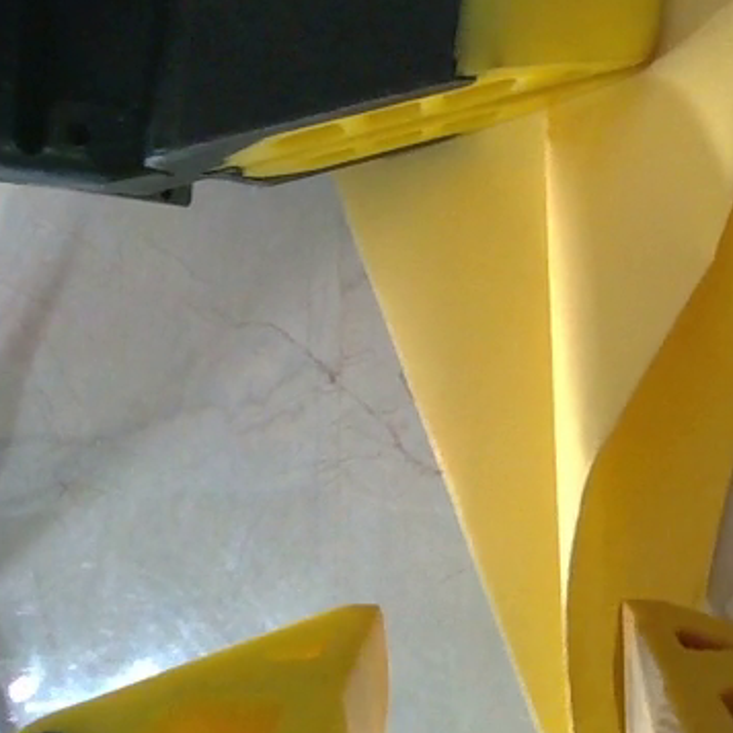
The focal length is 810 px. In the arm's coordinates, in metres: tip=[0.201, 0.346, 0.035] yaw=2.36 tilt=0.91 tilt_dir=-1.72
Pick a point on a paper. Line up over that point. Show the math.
Paper: pixel (573, 331)
Spot straight below the gripper: (594, 629)
Error right in the image ≈ -0.001 m
Error up in the image ≈ 0.040 m
Image right, in the arm's axes = (cos(yaw), sin(yaw)) = (cos(2.36), sin(2.36)) = (-0.710, 0.704)
Image up, in the arm's axes = (-sin(yaw), cos(yaw)) = (-0.704, -0.710)
Move = error right * image right + error up * image up = -0.001 * (-0.710, 0.704) + 0.040 * (-0.704, -0.710) = (-0.027, -0.029) m
New position = tip + move = (0.201, 0.346) + (-0.027, -0.029) = (0.174, 0.317) m
Distance to move = sqrt((-0.027)^2 + (-0.029)^2) = 0.040 m
Lined up to begin with (within 0.02 m)? 0.040 >= 0.02, so no
